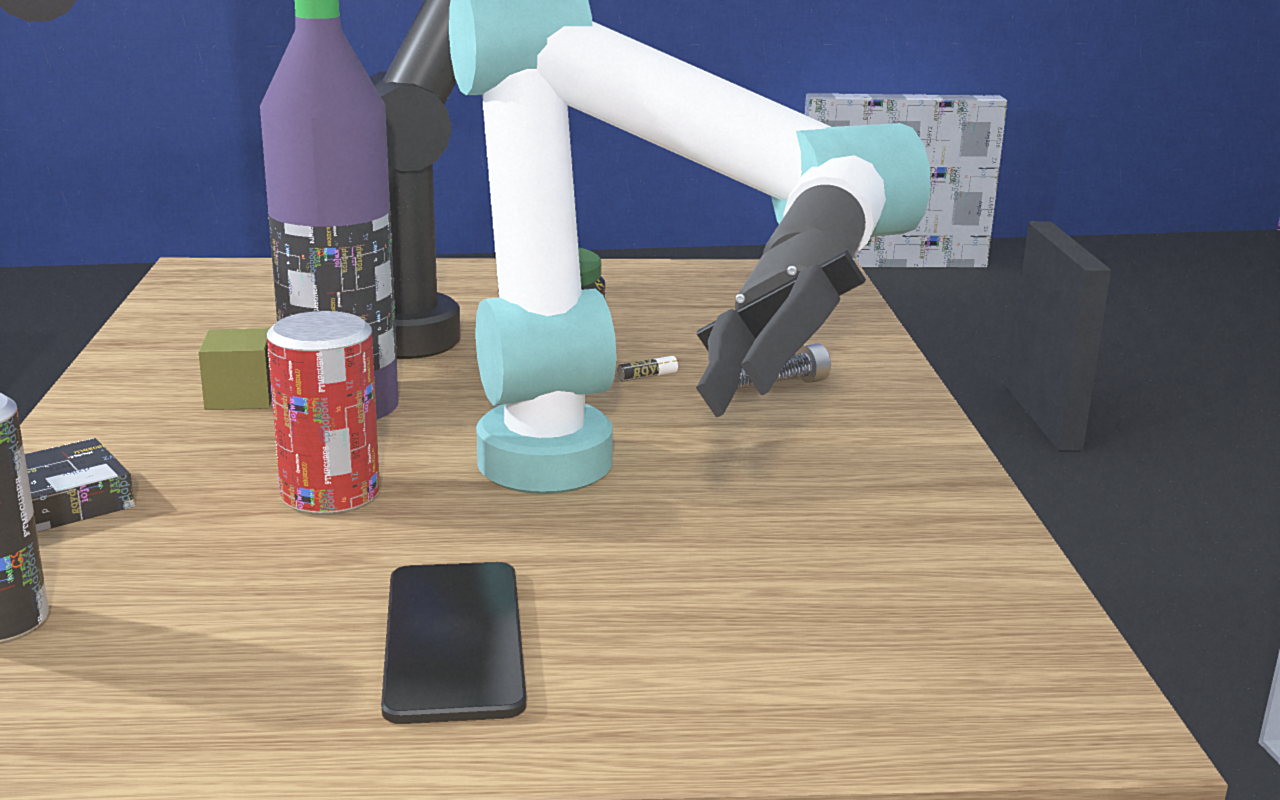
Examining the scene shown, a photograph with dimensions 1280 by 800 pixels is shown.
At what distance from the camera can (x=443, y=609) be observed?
2.667 feet

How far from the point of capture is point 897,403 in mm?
1137

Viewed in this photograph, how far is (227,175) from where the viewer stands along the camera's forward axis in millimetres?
3526

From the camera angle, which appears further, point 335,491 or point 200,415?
point 200,415

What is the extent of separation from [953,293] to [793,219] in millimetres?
2772

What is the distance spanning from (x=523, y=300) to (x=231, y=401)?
0.284 metres

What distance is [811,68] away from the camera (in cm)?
369.1

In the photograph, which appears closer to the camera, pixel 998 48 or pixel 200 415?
pixel 200 415

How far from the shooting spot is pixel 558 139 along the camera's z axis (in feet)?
3.085

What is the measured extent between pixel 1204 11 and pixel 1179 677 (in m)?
2.488

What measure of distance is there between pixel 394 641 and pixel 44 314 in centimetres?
272.1

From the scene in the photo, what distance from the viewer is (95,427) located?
3.466 ft

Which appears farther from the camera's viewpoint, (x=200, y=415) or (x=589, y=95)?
(x=200, y=415)

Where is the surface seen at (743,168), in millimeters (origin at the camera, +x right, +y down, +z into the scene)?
(67, -150, 921)

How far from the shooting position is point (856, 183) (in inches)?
34.02

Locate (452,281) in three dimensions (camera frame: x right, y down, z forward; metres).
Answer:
(-0.185, -0.117, 1.401)

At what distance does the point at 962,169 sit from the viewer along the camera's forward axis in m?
3.590
